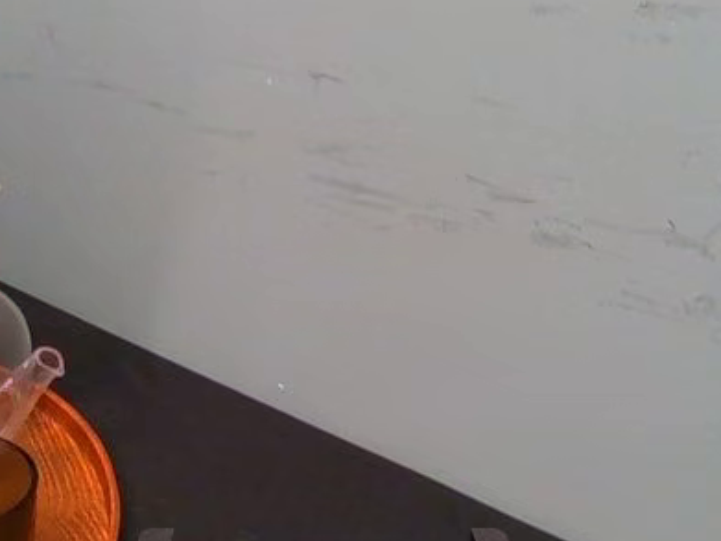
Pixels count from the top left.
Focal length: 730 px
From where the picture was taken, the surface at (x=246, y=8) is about 46.5 centimeters away.
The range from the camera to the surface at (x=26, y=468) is 27.8 centimeters.
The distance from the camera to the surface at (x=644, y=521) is 41.7 centimeters.
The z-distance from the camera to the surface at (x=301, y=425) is 48.6 centimeters.
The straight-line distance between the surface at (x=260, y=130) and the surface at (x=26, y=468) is 27.0 centimeters.
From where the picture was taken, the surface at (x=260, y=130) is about 47.5 centimeters away.
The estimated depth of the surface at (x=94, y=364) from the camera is 50.5 centimeters.
